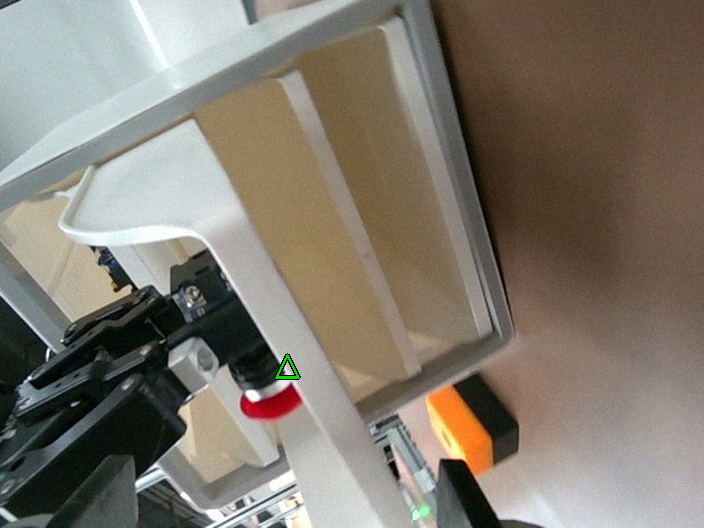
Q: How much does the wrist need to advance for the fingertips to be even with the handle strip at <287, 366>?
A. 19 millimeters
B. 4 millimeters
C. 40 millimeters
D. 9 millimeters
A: C
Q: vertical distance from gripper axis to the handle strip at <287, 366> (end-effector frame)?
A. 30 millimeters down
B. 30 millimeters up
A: B
